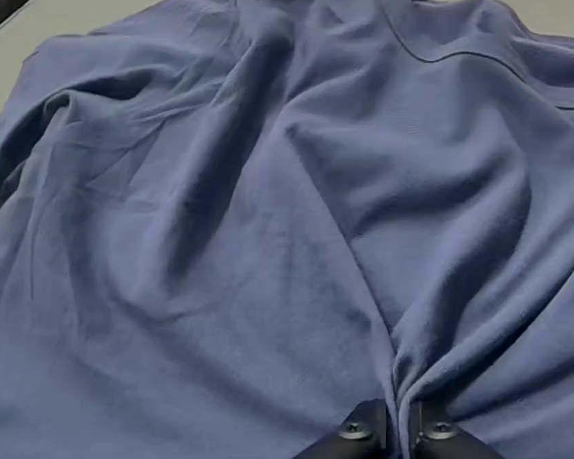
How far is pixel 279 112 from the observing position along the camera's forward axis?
171mm

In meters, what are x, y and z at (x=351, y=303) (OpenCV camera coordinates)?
(0.020, 0.024, 0.123)

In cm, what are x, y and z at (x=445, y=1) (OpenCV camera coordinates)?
(9.2, -14.7, 20.5)

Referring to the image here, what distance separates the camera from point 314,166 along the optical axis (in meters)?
0.149

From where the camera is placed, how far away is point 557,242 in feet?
0.361

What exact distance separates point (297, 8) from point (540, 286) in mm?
189

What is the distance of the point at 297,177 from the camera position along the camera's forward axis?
14.6cm

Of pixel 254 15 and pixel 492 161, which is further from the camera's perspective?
pixel 254 15

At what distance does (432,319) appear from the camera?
10.9 cm

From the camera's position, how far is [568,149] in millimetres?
126

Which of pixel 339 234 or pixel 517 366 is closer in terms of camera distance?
pixel 517 366

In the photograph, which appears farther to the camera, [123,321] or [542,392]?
[123,321]

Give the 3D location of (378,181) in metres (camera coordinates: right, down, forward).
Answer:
(0.033, -0.018, 0.140)

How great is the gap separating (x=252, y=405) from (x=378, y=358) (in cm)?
4.5

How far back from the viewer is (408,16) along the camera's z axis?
7.01 inches

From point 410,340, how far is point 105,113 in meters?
0.194

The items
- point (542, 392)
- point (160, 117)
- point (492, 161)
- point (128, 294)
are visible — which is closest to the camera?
point (542, 392)

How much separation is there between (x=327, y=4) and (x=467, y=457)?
0.220 m

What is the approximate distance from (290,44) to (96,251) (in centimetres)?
13.4

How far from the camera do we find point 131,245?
16.1 centimetres

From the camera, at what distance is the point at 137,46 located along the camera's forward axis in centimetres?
22.1

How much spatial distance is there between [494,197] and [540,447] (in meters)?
0.087

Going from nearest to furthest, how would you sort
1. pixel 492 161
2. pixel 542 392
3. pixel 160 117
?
pixel 542 392 → pixel 492 161 → pixel 160 117
